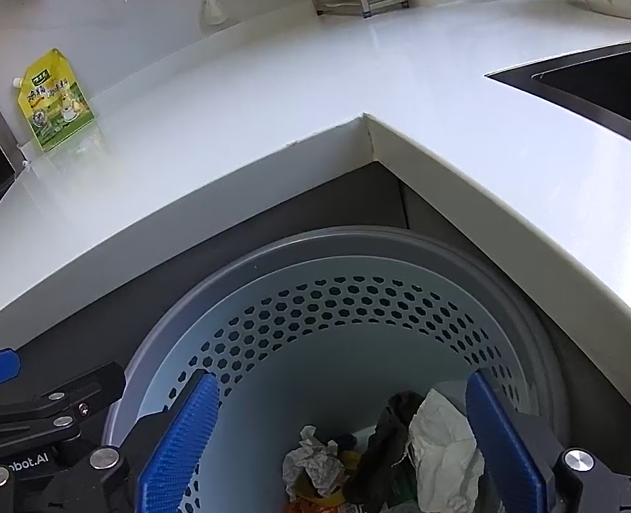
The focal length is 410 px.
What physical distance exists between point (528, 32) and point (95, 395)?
453mm

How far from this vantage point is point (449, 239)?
0.259 metres

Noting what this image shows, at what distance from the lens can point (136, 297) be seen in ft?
0.904

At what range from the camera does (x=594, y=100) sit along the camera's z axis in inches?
10.18

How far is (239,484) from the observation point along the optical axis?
313 millimetres

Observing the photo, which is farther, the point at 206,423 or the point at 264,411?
the point at 264,411

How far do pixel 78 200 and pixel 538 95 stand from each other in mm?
377

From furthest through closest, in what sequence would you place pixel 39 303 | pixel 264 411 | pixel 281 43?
pixel 281 43
pixel 264 411
pixel 39 303

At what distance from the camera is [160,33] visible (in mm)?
651

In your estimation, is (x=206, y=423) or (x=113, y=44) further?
(x=113, y=44)

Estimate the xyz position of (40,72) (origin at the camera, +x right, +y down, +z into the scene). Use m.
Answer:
(-0.535, -0.361, 0.592)

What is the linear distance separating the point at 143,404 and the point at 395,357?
20.6 centimetres

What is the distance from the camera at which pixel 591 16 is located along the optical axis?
13.86 inches

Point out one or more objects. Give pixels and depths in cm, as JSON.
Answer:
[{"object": "white wrapper", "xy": [442, 458], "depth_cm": 30.4}, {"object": "yellow-green pouch", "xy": [57, 105], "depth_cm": 62.5}, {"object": "black scrap", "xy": [386, 452], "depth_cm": 34.2}, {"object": "crumpled paper ball", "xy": [314, 461], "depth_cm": 35.3}, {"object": "grey perforated trash basket", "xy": [340, 244], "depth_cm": 27.2}]

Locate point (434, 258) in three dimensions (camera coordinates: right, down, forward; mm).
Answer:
(70, 1, 232)

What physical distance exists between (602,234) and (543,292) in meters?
0.035

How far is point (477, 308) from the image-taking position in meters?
0.216

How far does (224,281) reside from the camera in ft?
0.935
